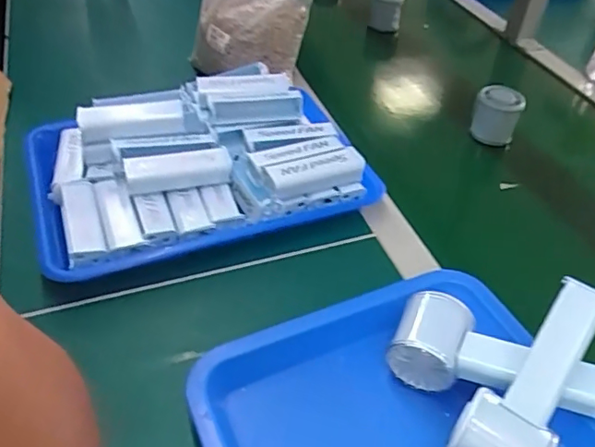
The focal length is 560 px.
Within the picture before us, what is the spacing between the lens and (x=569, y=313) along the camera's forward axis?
377 mm

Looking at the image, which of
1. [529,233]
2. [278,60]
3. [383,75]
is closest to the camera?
[278,60]

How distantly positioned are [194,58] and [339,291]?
1.454 feet

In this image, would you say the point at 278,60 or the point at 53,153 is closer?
the point at 53,153

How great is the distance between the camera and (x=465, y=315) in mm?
429

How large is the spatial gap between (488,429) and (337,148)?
321mm

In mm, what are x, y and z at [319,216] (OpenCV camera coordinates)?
(23, -7, 573)

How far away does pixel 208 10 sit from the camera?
29.32 inches

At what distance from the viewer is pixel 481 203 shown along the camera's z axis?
0.827 m

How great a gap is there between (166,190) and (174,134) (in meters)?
0.066

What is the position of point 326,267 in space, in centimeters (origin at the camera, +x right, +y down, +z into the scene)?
(2.8, 4.2, 54.1)

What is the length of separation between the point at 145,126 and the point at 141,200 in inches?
3.51

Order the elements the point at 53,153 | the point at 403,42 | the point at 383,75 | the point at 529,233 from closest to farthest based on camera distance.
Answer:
1. the point at 53,153
2. the point at 529,233
3. the point at 403,42
4. the point at 383,75

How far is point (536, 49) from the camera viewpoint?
0.939 metres

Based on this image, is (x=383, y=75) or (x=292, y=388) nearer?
(x=292, y=388)

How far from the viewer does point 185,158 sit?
577 mm

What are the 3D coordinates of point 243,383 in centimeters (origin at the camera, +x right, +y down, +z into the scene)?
(-4.2, 12.3, 43.2)

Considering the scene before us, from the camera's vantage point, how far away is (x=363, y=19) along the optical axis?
1.005m

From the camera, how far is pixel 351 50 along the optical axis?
45.32 inches

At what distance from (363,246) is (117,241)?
0.232 metres

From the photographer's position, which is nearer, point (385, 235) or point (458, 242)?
point (385, 235)

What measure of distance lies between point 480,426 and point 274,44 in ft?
1.726

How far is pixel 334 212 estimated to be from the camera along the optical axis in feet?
1.895
